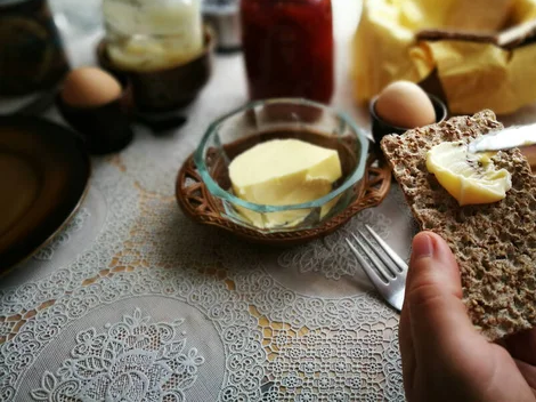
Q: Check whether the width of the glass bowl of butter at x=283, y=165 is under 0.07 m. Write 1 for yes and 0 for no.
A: 0
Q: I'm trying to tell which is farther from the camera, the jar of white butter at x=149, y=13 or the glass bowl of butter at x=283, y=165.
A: jar of white butter
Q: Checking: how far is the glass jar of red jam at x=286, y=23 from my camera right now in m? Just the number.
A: 0.514
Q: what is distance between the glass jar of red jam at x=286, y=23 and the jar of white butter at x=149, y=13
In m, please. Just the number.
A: 0.108
